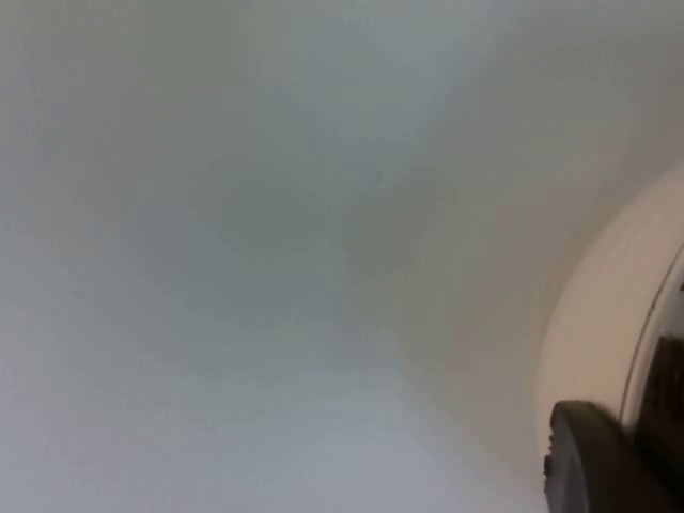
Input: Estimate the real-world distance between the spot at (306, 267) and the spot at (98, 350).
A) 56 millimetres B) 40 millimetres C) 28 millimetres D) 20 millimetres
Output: A
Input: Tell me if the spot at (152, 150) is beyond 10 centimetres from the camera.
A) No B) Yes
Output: B
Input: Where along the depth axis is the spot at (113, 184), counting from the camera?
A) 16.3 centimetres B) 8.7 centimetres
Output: A
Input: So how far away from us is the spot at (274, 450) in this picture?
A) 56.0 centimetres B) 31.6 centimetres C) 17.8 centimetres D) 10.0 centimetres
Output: C
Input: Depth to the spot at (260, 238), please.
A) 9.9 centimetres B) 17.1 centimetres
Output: B
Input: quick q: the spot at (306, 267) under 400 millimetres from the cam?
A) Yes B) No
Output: A
